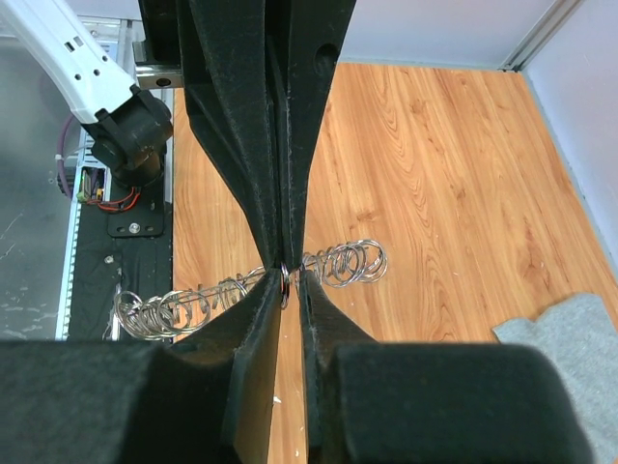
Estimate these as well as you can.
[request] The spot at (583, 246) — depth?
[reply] 0.64 m
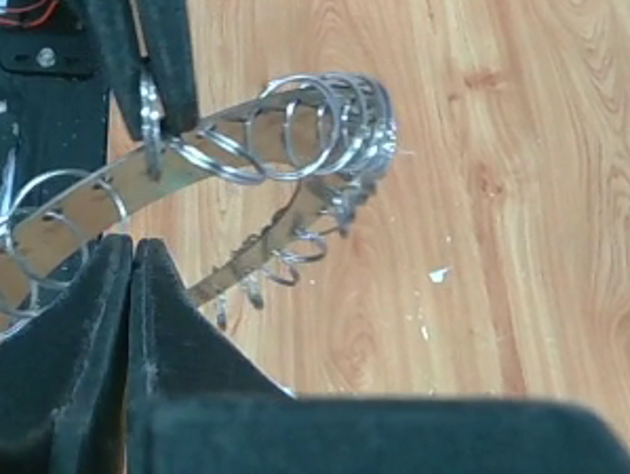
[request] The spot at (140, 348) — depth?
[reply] 0.09 m
